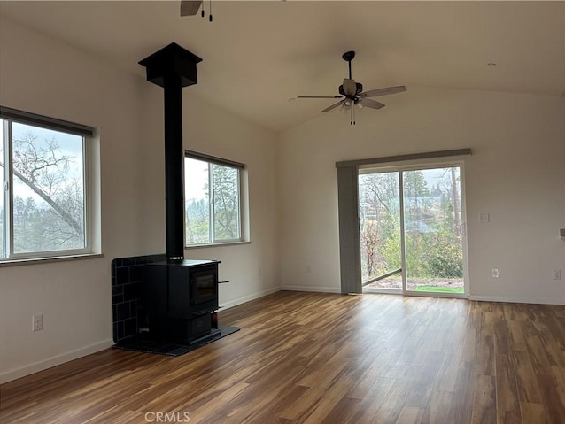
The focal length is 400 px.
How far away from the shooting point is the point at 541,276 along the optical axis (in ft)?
17.0

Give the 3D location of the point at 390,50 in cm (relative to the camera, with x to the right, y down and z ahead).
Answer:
(119, -178, 434)

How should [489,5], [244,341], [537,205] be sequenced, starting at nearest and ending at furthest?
[489,5] → [244,341] → [537,205]

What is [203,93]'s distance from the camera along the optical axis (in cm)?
486

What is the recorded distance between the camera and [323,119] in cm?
649

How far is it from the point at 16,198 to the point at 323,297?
13.7 feet

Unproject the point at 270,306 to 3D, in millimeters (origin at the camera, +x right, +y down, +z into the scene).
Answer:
(-162, 1287, 5370)

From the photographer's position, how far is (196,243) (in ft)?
16.2

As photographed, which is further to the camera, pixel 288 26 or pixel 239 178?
pixel 239 178

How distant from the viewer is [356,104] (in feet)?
14.9

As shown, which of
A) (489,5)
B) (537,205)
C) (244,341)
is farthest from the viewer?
(537,205)

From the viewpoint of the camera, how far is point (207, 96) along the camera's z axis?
16.3 feet

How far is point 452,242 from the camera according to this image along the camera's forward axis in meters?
5.67

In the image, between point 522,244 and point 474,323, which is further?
point 522,244

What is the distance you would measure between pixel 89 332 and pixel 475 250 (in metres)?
4.84

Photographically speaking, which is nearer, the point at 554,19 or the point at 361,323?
the point at 554,19

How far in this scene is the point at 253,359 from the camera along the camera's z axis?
3.25m

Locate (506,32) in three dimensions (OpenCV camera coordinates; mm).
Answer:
(1990, -1600, 3519)

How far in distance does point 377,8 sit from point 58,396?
151 inches

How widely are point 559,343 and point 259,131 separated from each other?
186 inches

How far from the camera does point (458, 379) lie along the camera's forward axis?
2.73 meters

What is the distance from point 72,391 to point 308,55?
12.4ft

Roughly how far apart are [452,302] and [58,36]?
5.36m
